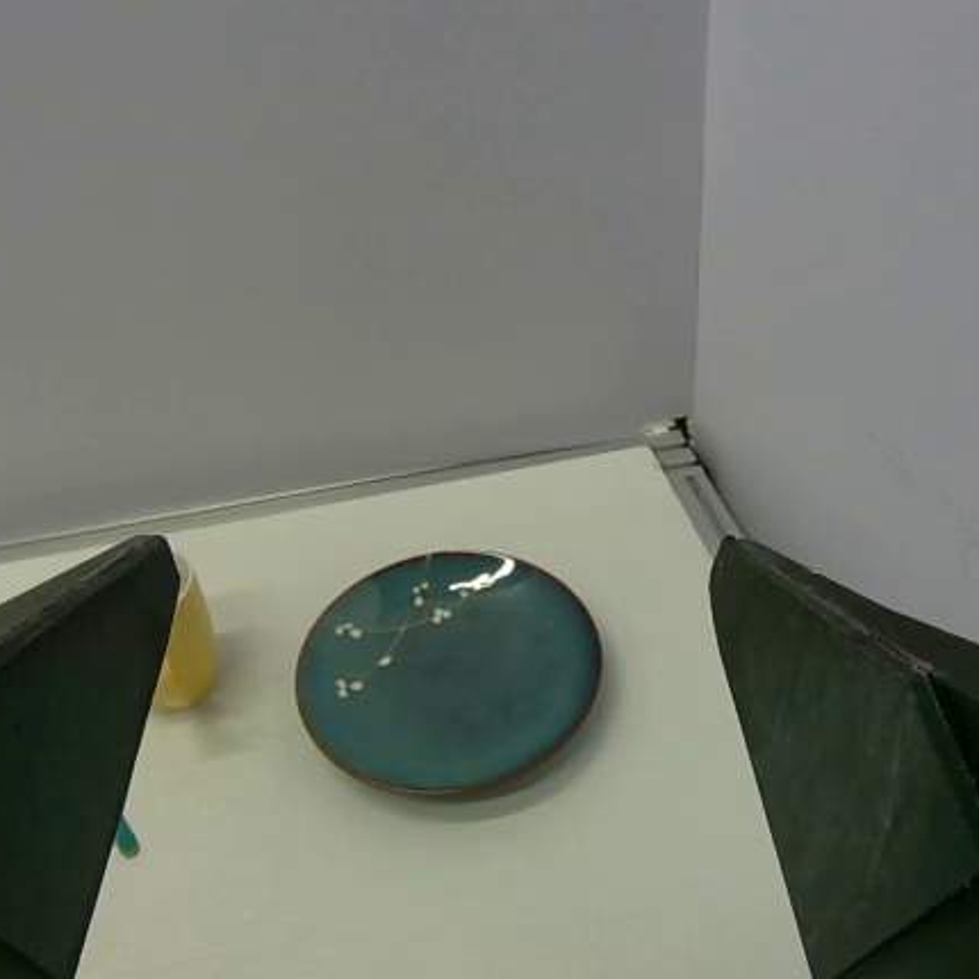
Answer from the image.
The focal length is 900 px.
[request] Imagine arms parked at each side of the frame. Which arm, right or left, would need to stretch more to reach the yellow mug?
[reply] right
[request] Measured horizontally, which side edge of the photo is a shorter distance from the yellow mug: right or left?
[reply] left
